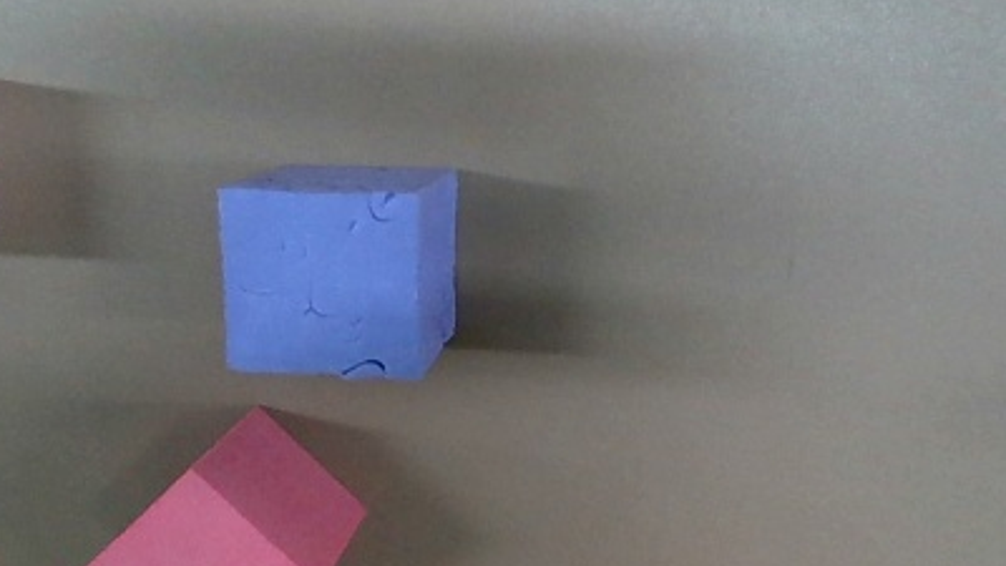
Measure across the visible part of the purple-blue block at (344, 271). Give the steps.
Real size ≈ 7.5 cm
Opposite edges: (225, 269), (454, 274)
Size in pixels = √((454 − 225)² + (274 − 269)²) = 229 px
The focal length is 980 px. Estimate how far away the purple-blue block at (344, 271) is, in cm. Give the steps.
Depth = focal length × real size / size in pixels = 980 × 7.5 / 229 = 32.1 cm
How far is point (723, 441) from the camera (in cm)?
36.3
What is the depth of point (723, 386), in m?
0.358
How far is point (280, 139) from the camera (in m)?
0.348
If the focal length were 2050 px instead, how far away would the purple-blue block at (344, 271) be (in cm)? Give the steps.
Depth = focal length × real size / size in pixels = 2050 × 7.5 / 229 = 67.1 cm
